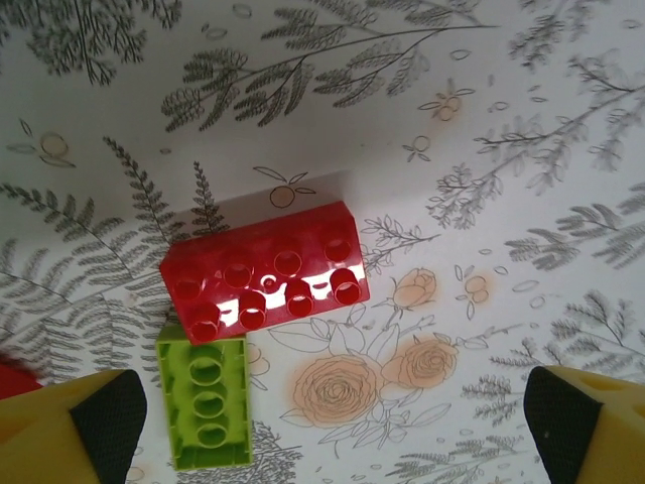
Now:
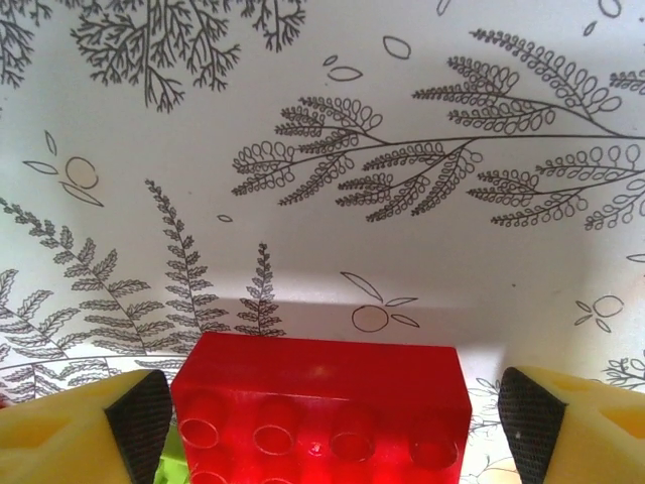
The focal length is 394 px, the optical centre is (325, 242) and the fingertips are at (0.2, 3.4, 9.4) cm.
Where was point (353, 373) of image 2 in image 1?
[279, 226]
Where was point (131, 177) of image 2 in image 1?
[92, 139]
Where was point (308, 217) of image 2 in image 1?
[221, 134]
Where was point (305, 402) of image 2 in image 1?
[251, 247]
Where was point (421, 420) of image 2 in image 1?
[327, 235]
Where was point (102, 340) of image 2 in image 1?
[95, 278]
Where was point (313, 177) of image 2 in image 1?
[216, 106]
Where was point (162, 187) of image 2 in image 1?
[116, 139]
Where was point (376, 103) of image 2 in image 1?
[240, 48]
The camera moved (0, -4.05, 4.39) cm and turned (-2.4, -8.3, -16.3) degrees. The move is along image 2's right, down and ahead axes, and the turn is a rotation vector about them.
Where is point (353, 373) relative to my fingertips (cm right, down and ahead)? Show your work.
Match in image 1: (279, 226)
Lens distortion: small
Without the rotation = (279, 226) rotated by (2.4, 8.3, 16.3) degrees = (344, 206)
Shift in y = 206 - 373 = -167 px
Pixels from centre = 206 - 242 = -36 px
Depth = (focal length · move down - pixels from centre · move ahead) / shift = (394 · (-4.05) - (-36) · 4.39) / (-167) = (-1595.7 - (-158.04)) / (-167) = -1437.66 / (-167) = 8.6 cm
Right of the camera = (x - centre x) · depth / focal length = (353 - 325) · 8.6 / 394 = 0.6 cm
Down from the camera = (y - centre y) · depth / focal length = (373 - 242) · 8.6 / 394 = 2.9 cm
Offset = (right, down, depth) - fingertips = (0.6, 2.9, 8.6) - (0.2, 3.4, 9.4) = (0.4, -0.5, -0.8) cm
Between the fingers? yes
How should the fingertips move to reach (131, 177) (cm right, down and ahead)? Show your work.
Match in image 1: (92, 139)
Lens distortion: small
Without the rotation = (92, 139) rotated by (2.4, 8.3, 16.3) degrees = (197, 78)
Shift in y = 78 - 177 = -99 px
Pixels from centre = 78 - 242 = -164 px
Depth = (focal length · move down - pixels from centre · move ahead) / shift = (394 · (-4.05) - (-164) · 4.39) / (-99) = (-1595.7 - (-719.96)) / (-99) = -875.74 / (-99) = 8.8 cm
Right of the camera = (x - centre x) · depth / focal length = (131 - 325) · 8.8 / 394 = -4.3 cm
Down from the camera = (y - centre y) · depth / focal length = (177 - 242) · 8.8 / 394 = -1.5 cm
Offset = (right, down, depth) - fingertips = (-4.3, -1.5, 8.8) - (0.2, 3.4, 9.4) = (-4.5, -4.9, -0.6) cm
Between the fingers? no
